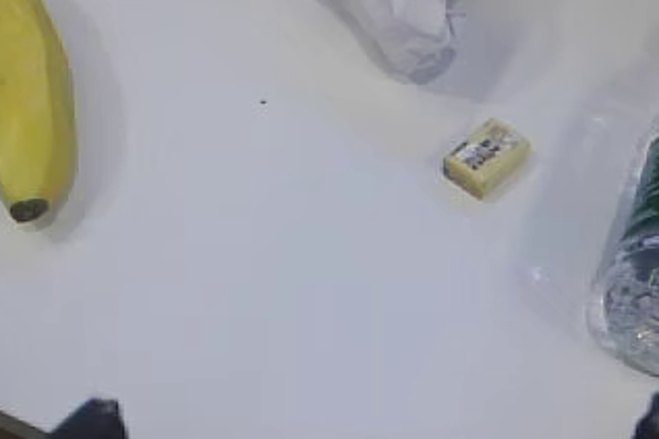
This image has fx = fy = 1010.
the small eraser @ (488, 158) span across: 0.9 inches
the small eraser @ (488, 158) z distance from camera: 16.5 inches
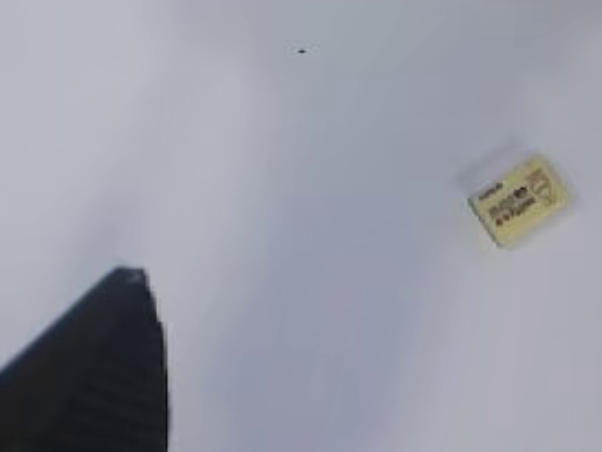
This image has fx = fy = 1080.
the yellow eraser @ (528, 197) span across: 0.9 inches
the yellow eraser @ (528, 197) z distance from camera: 16.1 inches
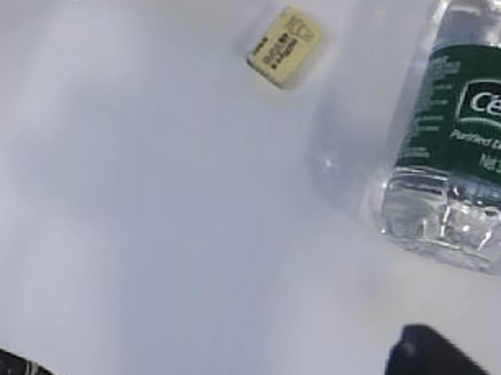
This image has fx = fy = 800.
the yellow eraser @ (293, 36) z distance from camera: 14.6 inches
